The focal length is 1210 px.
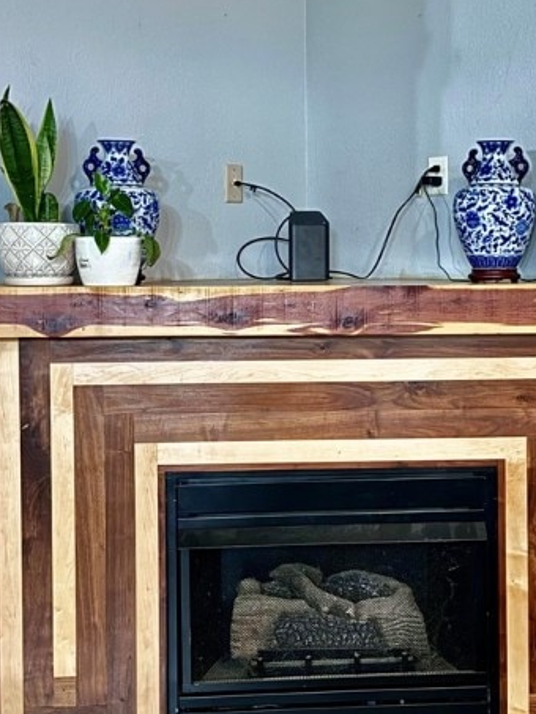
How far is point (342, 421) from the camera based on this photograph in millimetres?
2600

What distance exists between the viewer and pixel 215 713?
104 inches

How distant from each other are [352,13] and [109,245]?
1.14 m

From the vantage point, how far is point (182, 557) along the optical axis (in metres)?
2.63

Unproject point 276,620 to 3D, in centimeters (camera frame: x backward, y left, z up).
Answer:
(-266, -2, -57)

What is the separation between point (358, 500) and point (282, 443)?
204 mm

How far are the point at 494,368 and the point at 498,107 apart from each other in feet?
2.46

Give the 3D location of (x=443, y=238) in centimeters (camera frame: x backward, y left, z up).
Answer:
(-311, -45, 31)

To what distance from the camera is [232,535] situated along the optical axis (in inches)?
103

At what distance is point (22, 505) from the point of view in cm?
261

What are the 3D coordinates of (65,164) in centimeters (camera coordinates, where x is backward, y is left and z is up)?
(-282, 47, 45)

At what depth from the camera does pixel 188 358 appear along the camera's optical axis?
2.58 meters

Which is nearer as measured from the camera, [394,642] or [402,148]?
[394,642]

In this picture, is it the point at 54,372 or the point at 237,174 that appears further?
the point at 237,174

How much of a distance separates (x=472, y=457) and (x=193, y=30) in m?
1.30

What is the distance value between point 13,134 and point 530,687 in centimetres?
161

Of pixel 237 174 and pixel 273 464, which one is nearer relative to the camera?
pixel 273 464

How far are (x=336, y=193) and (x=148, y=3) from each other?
73 centimetres

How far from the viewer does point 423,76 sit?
10.2 feet

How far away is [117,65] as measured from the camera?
2.90m

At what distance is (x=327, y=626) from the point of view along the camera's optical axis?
2.66m
